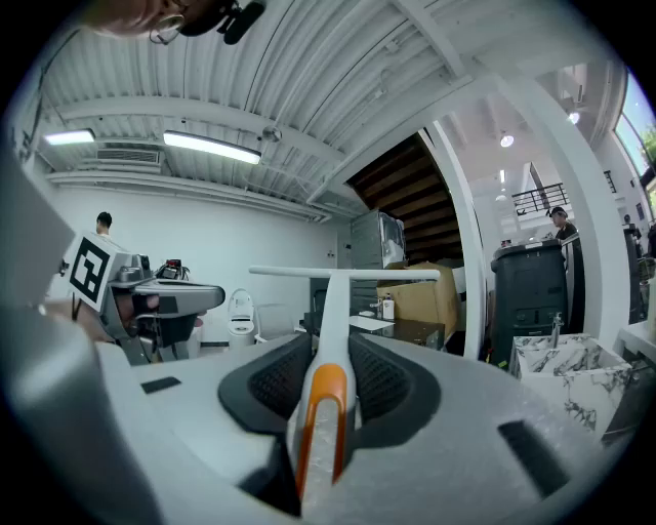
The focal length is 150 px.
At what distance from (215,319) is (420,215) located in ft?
12.268

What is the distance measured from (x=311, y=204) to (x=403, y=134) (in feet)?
6.254

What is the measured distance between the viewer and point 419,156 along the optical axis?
1.607m

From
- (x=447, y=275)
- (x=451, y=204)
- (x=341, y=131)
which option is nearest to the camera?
(x=447, y=275)

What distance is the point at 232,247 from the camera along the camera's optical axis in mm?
2424

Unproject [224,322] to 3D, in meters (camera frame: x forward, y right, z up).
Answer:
(2.137, -1.705, -1.048)

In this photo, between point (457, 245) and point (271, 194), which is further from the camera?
point (271, 194)

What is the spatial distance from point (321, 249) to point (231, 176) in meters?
2.327

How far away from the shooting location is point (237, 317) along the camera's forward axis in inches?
84.79

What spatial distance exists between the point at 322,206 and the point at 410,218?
5.335 feet

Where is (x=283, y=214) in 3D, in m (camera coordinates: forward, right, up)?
(3.093, -0.963, 0.909)

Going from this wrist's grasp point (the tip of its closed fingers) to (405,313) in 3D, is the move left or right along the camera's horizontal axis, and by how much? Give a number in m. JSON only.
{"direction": "right", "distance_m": 0.579}

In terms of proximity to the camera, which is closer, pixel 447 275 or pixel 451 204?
pixel 447 275

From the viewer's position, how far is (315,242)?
135.99 inches

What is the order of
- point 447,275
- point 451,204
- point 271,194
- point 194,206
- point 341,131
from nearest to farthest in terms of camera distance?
point 447,275 < point 341,131 < point 451,204 < point 194,206 < point 271,194

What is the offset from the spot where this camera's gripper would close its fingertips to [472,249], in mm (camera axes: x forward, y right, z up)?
(763, 1020, 114)

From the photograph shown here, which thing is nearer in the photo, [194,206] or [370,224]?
[370,224]

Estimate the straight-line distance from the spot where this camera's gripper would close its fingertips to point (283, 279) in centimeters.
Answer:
292.9

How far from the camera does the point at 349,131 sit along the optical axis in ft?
5.144

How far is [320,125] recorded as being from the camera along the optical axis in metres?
1.535

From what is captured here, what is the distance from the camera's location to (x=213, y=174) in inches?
81.88

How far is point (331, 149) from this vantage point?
71.36 inches

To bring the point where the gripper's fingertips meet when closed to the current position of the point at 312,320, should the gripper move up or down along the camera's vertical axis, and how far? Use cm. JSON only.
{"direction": "down", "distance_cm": 48.4}

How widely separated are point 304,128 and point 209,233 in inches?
86.18

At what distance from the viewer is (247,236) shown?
2.610 m

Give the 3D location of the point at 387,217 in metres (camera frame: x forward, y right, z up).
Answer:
(1.778, 0.708, 0.490)

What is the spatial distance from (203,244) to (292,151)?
80.19 inches
